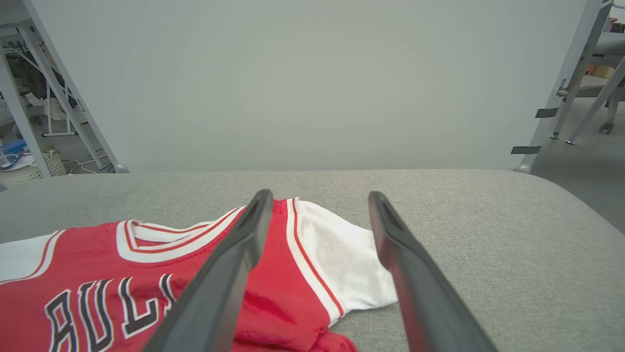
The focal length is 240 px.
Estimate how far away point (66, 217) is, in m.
0.337
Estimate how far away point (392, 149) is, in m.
0.607
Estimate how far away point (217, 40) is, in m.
0.514
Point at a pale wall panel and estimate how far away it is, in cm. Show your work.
Position in the image: (312, 83)
Opposite edges: (77, 86), (552, 86)
Apparent size = 552 - 77 = 475 px
True size ≈ 116.0 cm
Depth = focal length × true size / apparent size = 240 × 116.0 / 475 = 58.6 cm
